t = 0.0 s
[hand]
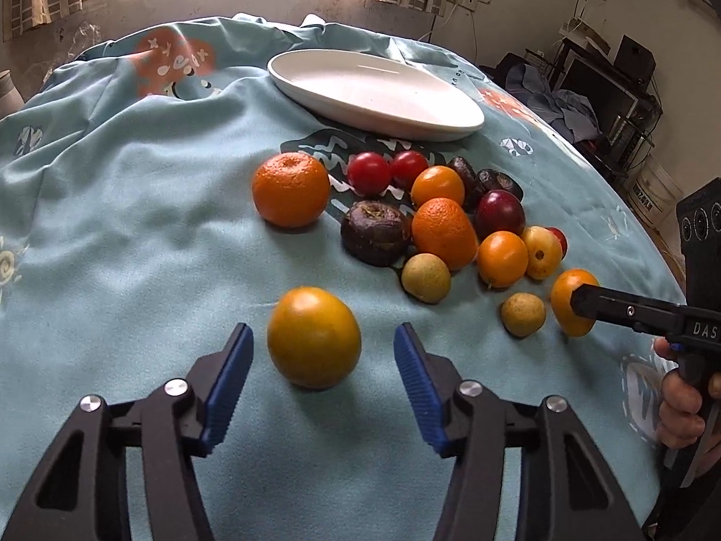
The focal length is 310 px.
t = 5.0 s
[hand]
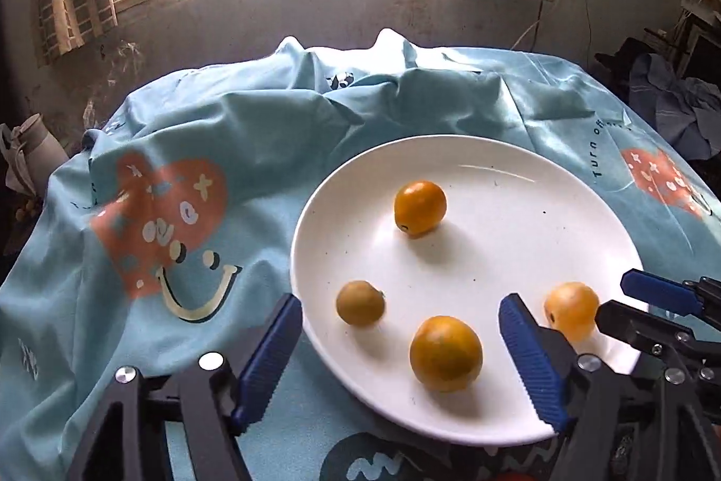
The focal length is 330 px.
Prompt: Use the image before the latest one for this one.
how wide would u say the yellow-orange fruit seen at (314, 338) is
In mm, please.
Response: 40 mm

